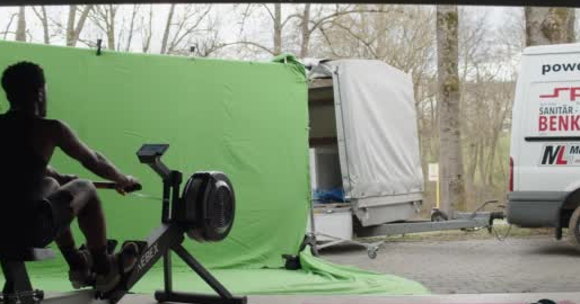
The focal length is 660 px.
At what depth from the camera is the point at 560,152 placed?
8.20m

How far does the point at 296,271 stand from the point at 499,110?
75.8 feet

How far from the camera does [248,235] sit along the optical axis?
7.05 meters

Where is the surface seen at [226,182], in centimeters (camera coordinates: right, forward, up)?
(-46, 480, -23)

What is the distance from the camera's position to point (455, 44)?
13640 mm

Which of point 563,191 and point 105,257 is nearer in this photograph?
point 105,257

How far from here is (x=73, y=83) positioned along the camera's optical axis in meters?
6.44

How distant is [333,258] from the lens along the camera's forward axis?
8.65 metres

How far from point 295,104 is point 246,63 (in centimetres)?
76

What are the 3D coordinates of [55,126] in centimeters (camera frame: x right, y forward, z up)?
(-126, 353, 14)

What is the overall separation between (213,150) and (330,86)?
3.14 meters

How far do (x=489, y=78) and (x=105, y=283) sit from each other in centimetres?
2476

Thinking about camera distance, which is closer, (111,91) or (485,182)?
(111,91)

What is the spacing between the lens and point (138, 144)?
6660 mm

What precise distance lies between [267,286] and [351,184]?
3.17m

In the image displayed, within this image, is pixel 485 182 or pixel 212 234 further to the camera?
pixel 485 182

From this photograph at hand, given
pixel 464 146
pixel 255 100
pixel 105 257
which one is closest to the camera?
pixel 105 257

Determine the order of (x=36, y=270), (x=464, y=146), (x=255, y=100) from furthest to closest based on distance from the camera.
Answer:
(x=464, y=146), (x=255, y=100), (x=36, y=270)

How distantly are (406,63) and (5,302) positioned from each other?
21811 mm

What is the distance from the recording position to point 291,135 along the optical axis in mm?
7573

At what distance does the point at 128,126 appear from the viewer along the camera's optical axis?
662 cm

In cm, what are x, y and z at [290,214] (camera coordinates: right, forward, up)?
(1, 737, -70)

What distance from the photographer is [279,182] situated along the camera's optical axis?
7.36m
